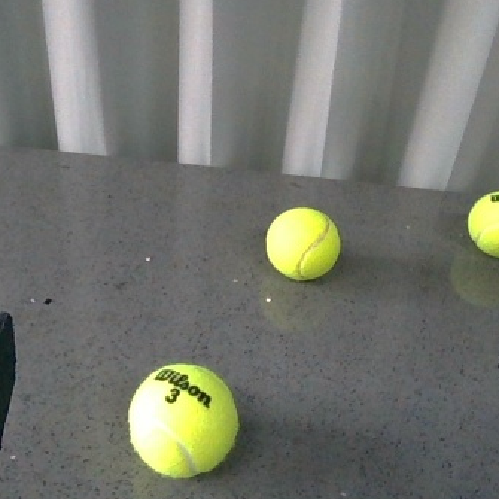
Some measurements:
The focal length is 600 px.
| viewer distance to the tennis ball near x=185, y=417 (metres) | 0.343 |
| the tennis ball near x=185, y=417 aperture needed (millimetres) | 66 |
